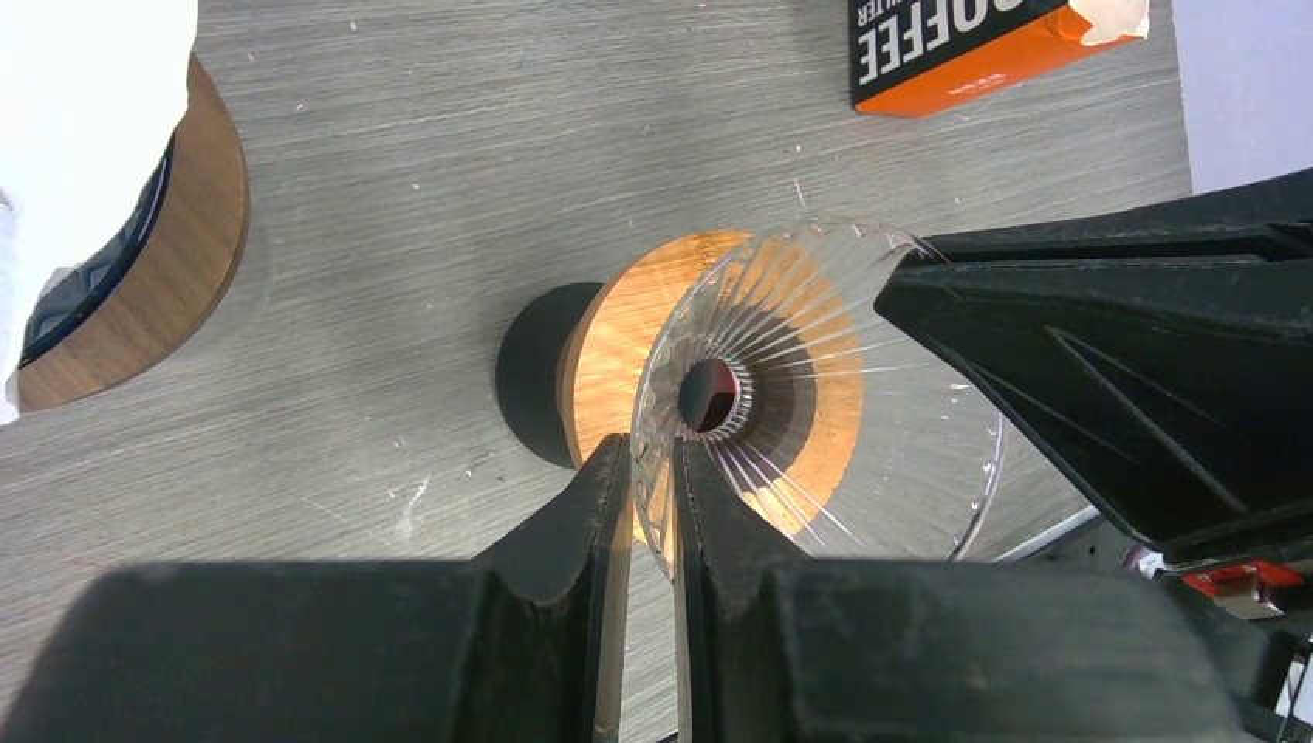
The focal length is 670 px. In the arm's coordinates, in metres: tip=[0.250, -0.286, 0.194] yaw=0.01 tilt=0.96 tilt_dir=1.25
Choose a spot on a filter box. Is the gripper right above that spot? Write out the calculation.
Filter box: pixel (960, 47)
Where the gripper would land: (487, 416)
Gap right in the picture ≈ 0.207 m
Gap up in the picture ≈ 0.177 m
Picture right, in the arm's axes = (cos(yaw), sin(yaw)) = (cos(0.01), sin(0.01)) = (1.000, 0.010)
Picture up, in the arm's axes = (-sin(yaw), cos(yaw)) = (-0.010, 1.000)
Move = gap right × picture right + gap up × picture up = 0.207 × (1.000, 0.010) + 0.177 × (-0.010, 1.000) = (0.205, 0.179) m
Goal = tip + move = (0.250, -0.286) + (0.205, 0.179) = (0.455, -0.107) m
Length of the move = √(0.205² + 0.179²) = 0.272 m
Lined up (within 0.02 m)? 0.272 ≥ 0.02, so no
